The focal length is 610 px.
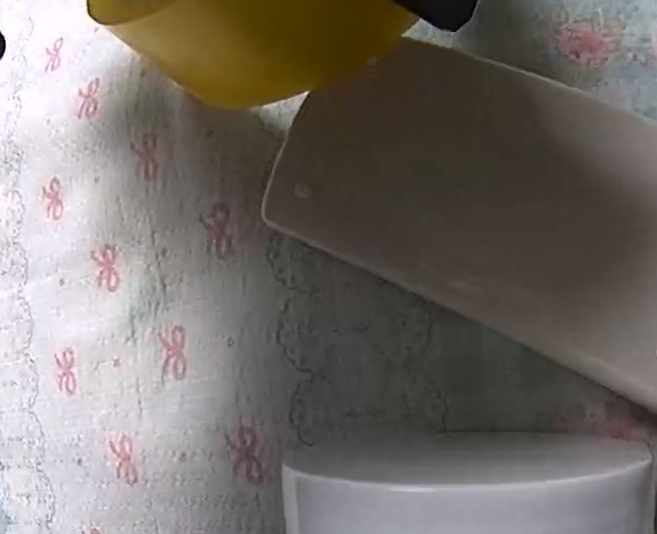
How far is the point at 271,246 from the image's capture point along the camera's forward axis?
15.7 centimetres

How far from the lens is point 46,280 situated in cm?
20.5

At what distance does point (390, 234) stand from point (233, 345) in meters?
0.05

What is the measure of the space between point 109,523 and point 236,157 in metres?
0.12

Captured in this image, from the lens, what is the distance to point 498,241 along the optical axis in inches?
4.92

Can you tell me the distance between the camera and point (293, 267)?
0.15m

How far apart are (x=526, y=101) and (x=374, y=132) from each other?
0.04m

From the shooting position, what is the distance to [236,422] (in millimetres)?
154

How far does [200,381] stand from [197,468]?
0.94 inches

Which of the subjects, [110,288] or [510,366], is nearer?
[510,366]

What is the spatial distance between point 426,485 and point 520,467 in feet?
0.06

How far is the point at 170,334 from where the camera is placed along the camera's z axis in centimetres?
16.8

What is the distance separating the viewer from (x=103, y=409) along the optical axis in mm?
180

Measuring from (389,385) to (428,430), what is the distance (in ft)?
0.05

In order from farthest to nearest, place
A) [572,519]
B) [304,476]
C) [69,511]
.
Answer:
[69,511] → [304,476] → [572,519]

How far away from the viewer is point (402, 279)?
0.13 m

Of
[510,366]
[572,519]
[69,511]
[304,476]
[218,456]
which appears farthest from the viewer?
[69,511]

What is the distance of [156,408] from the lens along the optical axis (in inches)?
6.59

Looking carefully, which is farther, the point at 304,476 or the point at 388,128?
the point at 388,128

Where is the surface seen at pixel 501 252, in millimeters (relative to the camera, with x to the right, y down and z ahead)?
(36, -4, 124)

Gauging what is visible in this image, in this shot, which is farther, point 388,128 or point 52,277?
point 52,277

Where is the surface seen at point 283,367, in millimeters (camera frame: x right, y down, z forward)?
(-11, 24, 150)

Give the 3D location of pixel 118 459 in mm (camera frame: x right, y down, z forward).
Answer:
(-66, 55, 175)
